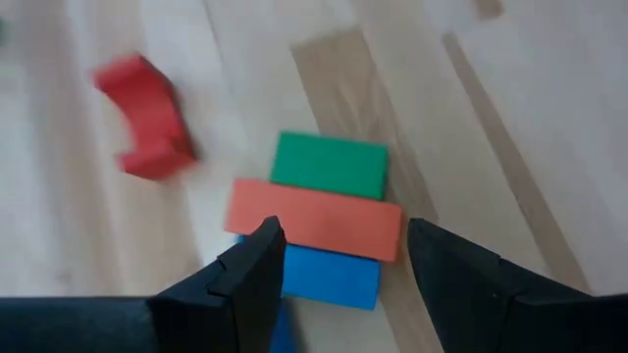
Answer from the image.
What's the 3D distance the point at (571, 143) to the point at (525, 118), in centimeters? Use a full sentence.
A string stretched from the point at (571, 143) to the point at (525, 118) would measure 2.9 cm.
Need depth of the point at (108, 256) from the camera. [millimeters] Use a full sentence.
The distance from the camera to the point at (108, 256) is 180 mm.
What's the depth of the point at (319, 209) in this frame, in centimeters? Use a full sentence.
Relative to the camera, the point at (319, 209) sits at a depth of 16.5 cm.
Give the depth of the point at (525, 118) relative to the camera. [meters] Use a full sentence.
Measured from the camera, the point at (525, 118) is 0.183 m away.
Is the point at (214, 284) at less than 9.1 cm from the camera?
yes
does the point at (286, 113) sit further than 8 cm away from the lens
yes
